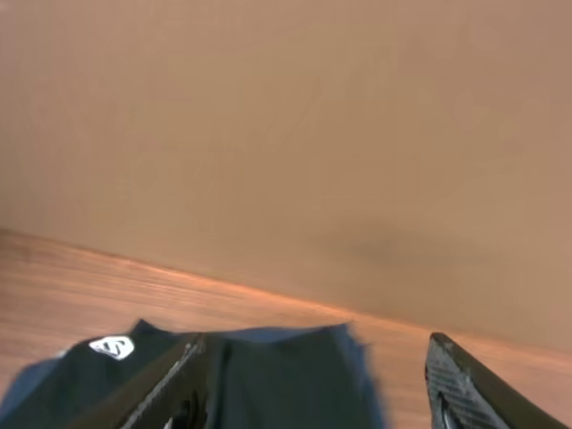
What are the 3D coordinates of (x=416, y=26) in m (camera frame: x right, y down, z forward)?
(0.075, -0.107, 0.214)

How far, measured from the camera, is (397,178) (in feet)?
0.96

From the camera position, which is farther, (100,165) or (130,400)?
(100,165)

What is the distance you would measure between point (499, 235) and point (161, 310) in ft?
1.09

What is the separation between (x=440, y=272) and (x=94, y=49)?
337 mm

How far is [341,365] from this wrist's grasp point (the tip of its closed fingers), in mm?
245

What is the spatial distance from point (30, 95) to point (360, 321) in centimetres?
36.3

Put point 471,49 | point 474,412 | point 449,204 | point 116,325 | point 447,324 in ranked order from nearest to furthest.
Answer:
point 474,412
point 471,49
point 449,204
point 116,325
point 447,324

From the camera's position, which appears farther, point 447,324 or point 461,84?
point 447,324

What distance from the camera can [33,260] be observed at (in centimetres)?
43.7

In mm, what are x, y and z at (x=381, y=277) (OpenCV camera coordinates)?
(98, 64, 386)

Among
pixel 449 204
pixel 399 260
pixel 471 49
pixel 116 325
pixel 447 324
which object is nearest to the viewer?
pixel 471 49

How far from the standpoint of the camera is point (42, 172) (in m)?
0.37

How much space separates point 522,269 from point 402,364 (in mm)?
152

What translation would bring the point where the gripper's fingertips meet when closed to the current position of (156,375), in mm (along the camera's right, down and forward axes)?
(-31, -5, -22)

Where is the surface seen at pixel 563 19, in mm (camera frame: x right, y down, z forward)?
(146, -103, 190)

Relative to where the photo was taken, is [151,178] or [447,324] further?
[447,324]

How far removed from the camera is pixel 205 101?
0.924 feet

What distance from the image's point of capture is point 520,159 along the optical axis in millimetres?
258

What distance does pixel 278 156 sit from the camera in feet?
1.00

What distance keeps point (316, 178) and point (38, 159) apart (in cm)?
24.8

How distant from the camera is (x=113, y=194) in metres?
0.38

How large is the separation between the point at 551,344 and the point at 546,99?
328 mm

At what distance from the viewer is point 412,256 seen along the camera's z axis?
355mm

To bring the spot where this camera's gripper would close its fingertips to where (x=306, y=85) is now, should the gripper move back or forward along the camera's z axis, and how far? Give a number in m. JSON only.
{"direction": "forward", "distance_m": 0.160}

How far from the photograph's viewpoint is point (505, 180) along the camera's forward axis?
0.897 ft

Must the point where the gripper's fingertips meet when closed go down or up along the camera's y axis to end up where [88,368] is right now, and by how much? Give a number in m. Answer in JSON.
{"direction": "down", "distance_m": 0.075}
